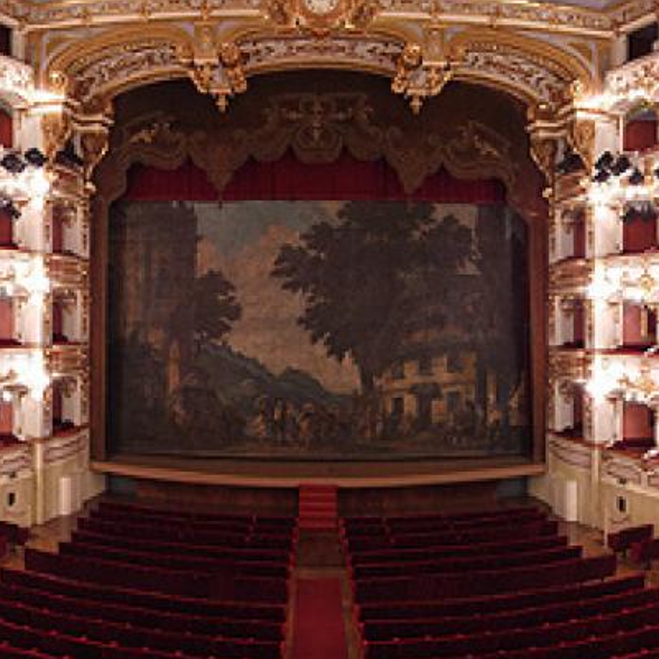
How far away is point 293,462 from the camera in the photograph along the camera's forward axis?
2358 cm

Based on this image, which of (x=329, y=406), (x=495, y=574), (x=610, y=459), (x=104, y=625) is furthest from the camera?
(x=329, y=406)

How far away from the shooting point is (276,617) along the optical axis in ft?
42.0

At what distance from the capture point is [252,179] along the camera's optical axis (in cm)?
2367

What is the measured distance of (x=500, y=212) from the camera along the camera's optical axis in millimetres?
23918

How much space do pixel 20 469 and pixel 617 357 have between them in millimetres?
13413

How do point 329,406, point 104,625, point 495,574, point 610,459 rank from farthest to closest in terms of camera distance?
point 329,406 > point 610,459 > point 495,574 > point 104,625

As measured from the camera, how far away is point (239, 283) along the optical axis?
79.3 feet

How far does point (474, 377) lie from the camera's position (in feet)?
78.2

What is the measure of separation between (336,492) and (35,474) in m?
6.82

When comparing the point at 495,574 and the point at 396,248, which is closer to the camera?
the point at 495,574

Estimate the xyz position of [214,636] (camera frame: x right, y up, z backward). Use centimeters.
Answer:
(-149, -400, -1197)

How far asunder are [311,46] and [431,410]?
384 inches

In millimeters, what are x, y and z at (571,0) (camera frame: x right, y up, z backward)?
(5227, 7118, -18936)

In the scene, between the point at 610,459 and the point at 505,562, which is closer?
the point at 505,562

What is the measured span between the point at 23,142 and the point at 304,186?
7054 millimetres

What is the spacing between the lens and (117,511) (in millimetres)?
19742

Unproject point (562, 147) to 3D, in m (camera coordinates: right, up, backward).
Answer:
(5.84, 4.57, -22.04)

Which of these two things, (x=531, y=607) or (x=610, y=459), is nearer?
(x=531, y=607)

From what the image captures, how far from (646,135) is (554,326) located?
5427 millimetres

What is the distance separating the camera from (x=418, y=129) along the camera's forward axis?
22865 mm

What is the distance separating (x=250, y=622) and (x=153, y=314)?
1341cm

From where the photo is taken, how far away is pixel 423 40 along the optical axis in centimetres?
1932
